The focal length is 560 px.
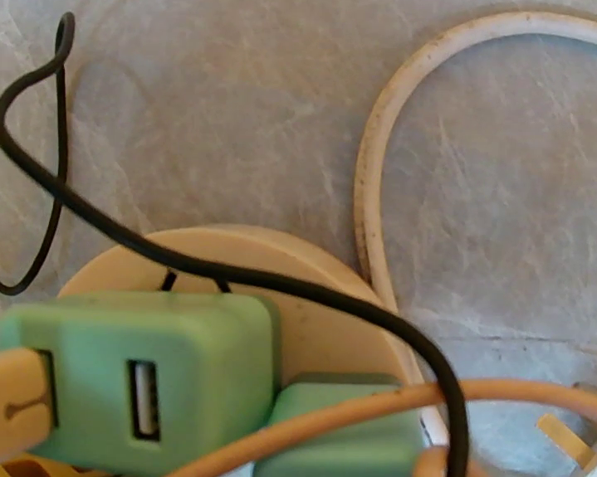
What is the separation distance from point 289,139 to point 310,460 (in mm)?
103

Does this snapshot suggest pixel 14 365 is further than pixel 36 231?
No

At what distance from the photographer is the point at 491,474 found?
0.500 feet

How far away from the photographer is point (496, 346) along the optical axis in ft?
0.50

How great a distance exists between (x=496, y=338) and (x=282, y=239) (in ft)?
0.23

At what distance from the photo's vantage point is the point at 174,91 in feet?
0.52

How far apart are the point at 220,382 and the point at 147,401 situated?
1.1 centimetres

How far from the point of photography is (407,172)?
0.15m

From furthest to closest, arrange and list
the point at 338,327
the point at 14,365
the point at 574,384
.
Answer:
the point at 574,384, the point at 338,327, the point at 14,365

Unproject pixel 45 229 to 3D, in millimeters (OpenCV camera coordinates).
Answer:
(-78, -2, 159)

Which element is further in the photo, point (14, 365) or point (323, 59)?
point (323, 59)

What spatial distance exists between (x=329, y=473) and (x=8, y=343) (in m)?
0.05

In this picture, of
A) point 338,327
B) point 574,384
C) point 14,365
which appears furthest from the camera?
point 574,384

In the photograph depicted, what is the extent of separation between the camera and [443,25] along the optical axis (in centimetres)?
15.5

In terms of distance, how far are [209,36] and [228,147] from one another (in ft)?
0.11

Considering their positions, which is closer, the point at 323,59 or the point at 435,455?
the point at 435,455

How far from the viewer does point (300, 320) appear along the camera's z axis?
0.12 metres

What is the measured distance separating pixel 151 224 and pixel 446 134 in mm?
88

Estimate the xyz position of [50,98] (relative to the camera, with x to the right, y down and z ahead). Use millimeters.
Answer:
(-79, -44, 159)

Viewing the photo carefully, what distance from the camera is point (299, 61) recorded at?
156 mm

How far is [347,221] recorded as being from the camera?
0.15m

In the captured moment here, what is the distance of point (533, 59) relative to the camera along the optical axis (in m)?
0.15

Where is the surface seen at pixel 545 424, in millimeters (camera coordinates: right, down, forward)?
(71, 54, 143)
